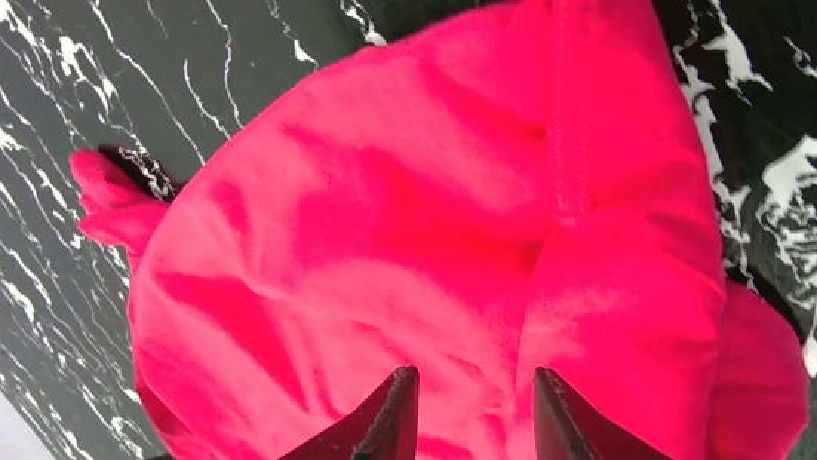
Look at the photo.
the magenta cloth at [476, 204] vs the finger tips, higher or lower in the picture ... Higher.
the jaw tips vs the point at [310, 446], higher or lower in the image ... Higher.
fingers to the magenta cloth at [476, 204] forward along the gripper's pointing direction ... 8 centimeters.
